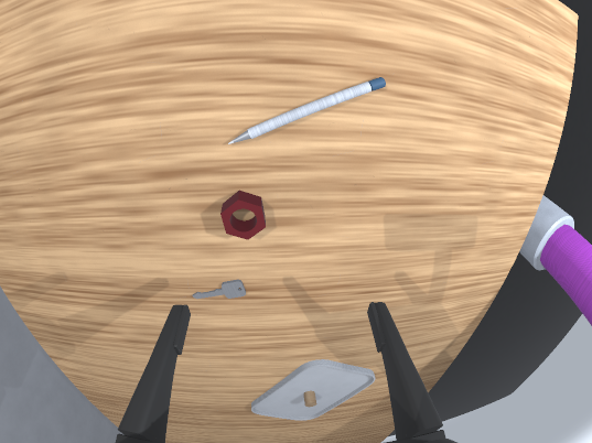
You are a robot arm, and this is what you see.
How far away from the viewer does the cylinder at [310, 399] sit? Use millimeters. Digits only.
404
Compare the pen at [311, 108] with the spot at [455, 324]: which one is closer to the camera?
pen at [311, 108]
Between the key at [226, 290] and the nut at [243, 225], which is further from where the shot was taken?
key
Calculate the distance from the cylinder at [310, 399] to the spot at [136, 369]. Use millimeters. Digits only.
268
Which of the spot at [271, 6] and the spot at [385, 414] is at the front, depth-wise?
spot at [271, 6]
